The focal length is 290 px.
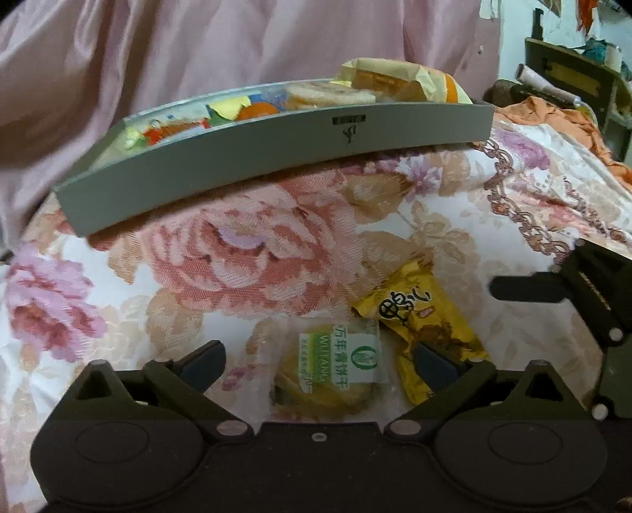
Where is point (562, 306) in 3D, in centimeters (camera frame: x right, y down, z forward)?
(20.3, 2.8, 18.2)

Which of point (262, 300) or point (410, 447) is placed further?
point (262, 300)

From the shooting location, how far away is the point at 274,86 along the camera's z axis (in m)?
0.346

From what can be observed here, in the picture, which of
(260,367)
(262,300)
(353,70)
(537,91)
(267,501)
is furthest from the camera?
(537,91)

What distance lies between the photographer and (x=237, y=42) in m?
0.334

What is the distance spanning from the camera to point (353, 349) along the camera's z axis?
14.4 cm

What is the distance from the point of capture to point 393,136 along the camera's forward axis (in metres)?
0.186

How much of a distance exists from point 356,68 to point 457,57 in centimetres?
49.6

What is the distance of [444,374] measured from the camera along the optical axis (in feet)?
0.340

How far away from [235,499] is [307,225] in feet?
0.594

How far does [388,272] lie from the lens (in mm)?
205

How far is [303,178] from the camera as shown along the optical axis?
190 mm

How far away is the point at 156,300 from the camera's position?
0.569 ft

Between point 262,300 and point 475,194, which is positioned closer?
point 262,300

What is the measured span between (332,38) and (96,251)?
1.604 feet

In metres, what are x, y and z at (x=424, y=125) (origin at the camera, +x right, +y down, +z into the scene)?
(0.078, -0.108, 0.189)

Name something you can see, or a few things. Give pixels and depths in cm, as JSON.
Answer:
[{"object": "grey snack tray", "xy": [276, 157], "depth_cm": 16.4}, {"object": "green label", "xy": [336, 369], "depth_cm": 13.8}, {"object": "yellow foil snack packet", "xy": [427, 327], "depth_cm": 16.7}, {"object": "floral bedspread", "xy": [236, 257], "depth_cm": 19.0}]

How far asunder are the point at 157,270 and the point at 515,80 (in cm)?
103.1
